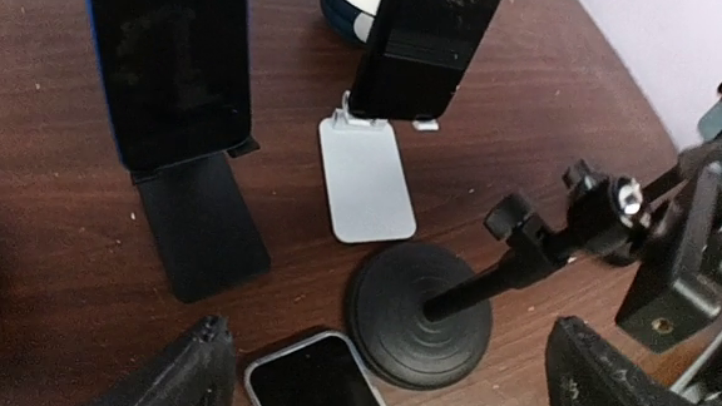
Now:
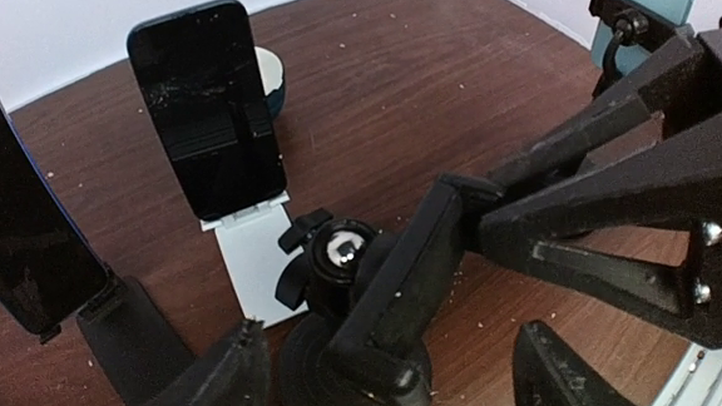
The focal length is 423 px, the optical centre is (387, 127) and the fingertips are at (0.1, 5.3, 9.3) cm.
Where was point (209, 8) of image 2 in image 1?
out of view
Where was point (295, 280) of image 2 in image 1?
[519, 210]
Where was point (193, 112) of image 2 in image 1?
[422, 9]
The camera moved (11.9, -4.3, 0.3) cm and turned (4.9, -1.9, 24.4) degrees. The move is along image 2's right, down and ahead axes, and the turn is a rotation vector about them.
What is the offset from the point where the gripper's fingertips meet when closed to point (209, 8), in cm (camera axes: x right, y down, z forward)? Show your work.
Same point in image 1: out of view, so can't triangulate
Depth ≈ 21.0 cm
Right of the camera ≈ -9.7 cm
Down from the camera ≈ -6.5 cm
From the fingertips = (right, down, depth) − fingertips = (-9.7, -6.5, 21.0) − (0.1, 5.3, 9.3) = (-9.8, -11.8, 11.7) cm
Is that point where the fingertips would close? no
